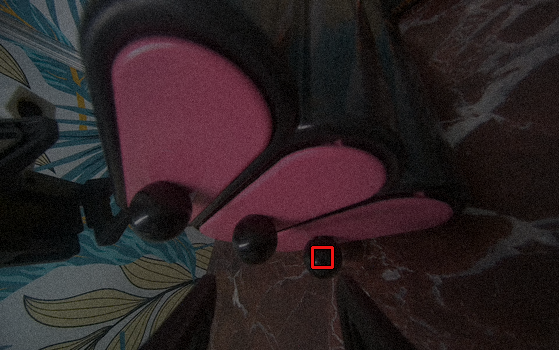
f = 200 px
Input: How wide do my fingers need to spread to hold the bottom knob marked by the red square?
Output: 0.030m
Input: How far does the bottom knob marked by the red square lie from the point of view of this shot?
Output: 0.147m
